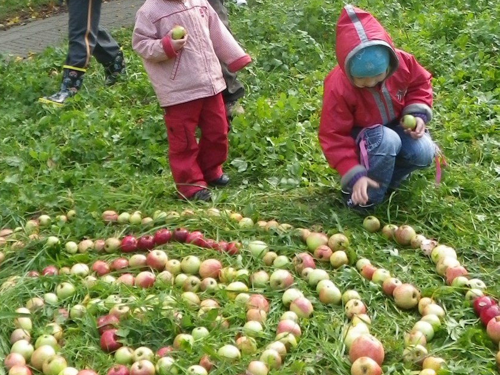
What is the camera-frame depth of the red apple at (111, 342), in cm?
372.9
